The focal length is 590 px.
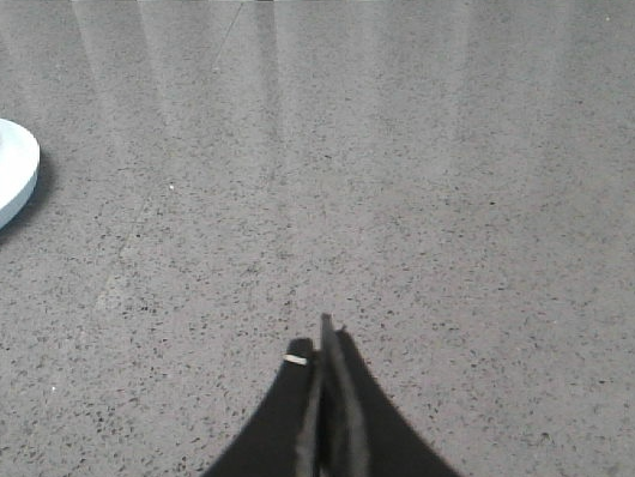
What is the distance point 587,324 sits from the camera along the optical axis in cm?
31.2

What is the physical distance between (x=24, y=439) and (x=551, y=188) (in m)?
0.344

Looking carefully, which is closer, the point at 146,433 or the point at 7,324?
the point at 146,433

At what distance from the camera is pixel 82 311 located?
1.068 feet

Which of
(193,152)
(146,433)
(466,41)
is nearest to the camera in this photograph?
(146,433)

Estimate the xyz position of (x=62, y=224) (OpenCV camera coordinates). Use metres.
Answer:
(-0.166, -0.009, 0.385)

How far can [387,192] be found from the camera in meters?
0.407

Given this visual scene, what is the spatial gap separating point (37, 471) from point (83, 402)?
35 mm

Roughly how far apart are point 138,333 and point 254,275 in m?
0.072

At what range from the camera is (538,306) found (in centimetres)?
32.2

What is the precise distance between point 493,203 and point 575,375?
13.9 centimetres

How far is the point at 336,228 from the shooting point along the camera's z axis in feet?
1.235

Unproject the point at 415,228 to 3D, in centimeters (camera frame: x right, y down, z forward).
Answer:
(6.2, -0.7, 37.5)

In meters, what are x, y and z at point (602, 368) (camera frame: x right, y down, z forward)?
(0.137, 0.062, 0.290)

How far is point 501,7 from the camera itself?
68.2 cm

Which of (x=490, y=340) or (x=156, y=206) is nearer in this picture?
(x=490, y=340)

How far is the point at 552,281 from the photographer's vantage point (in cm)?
33.6

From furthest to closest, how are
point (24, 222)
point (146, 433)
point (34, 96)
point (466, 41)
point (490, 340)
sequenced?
point (466, 41) > point (34, 96) > point (24, 222) > point (490, 340) > point (146, 433)

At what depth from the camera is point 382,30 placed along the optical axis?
63.7 cm

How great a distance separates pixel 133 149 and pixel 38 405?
0.759ft

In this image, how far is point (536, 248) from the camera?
35.7cm

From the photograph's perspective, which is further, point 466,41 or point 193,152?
point 466,41

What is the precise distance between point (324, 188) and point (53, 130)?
240 millimetres
